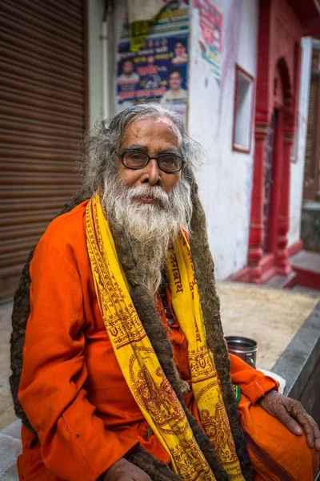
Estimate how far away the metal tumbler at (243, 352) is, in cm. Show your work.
Endpoints: (225, 337), (256, 357)
Real size ≈ 21.9 cm
Size in the image = √((256 - 225)² + (357 - 337)²) = 37 px
Focal length ≈ 400 px
Distance = focal length · real size / size in the image = 400 · 21.9 / 37 = 236.8 cm
